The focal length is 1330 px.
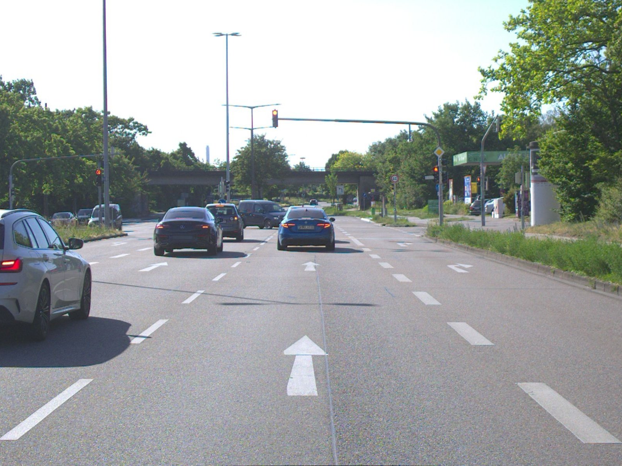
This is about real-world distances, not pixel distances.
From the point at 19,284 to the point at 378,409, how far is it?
5049 mm

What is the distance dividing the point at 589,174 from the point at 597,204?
151cm

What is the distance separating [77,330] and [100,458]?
317 inches

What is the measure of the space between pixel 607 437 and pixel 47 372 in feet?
17.4

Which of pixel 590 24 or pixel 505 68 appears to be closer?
pixel 505 68

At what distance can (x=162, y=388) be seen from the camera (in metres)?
10.8

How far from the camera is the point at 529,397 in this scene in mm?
10642

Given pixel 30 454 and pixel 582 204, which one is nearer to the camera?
pixel 30 454

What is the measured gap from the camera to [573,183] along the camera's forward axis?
54.5 m

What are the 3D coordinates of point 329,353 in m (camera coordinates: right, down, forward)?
(0.20, 1.23, 13.72)

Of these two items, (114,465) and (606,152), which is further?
(606,152)

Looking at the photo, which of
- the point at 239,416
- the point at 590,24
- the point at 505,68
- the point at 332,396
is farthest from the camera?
the point at 590,24

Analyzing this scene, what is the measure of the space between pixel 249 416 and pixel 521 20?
4234cm

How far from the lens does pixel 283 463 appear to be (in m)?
7.84

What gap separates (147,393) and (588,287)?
1573 centimetres

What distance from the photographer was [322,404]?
33.3 feet

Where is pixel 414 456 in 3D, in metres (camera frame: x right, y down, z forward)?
(0.63, 1.34, 8.04)

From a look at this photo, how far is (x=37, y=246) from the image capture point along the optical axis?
1369 cm

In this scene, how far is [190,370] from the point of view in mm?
12124

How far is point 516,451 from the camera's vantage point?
827 cm

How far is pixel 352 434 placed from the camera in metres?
8.83

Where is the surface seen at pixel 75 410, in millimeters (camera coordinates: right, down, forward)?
(-1719, 1288, 9742)

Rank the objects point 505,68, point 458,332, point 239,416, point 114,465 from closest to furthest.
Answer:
1. point 114,465
2. point 239,416
3. point 458,332
4. point 505,68
